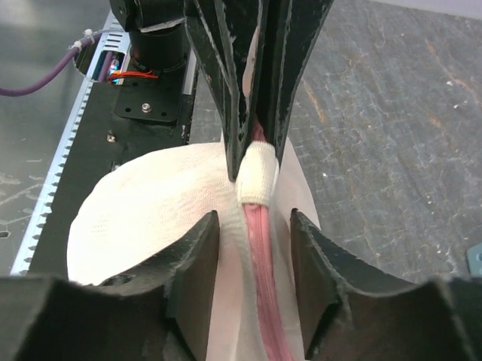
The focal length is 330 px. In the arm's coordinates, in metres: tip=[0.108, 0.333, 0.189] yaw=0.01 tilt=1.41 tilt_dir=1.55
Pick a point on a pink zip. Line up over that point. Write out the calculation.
Pink zip: pixel (256, 212)
Spot straight below the gripper: (254, 218)
Offset right in the picture ≈ -0.005 m
Offset up in the picture ≈ -0.011 m
Picture right, in the arm's axes = (cos(yaw), sin(yaw)) = (cos(0.01), sin(0.01)) = (1.000, 0.010)
Picture up, in the arm's axes = (-sin(yaw), cos(yaw)) = (-0.010, 1.000)
Move = offset right · picture right + offset up · picture up = -0.005 · (1.000, 0.010) + (-0.011) · (-0.010, 1.000) = (-0.005, -0.011) m
New position = tip + move = (0.108, 0.333) + (-0.005, -0.011) = (0.103, 0.322) m
Distance to move = √((-0.005)² + (-0.011)²) = 0.012 m
Lined up before the move (within 0.02 m)? 0.012 < 0.02, so yes
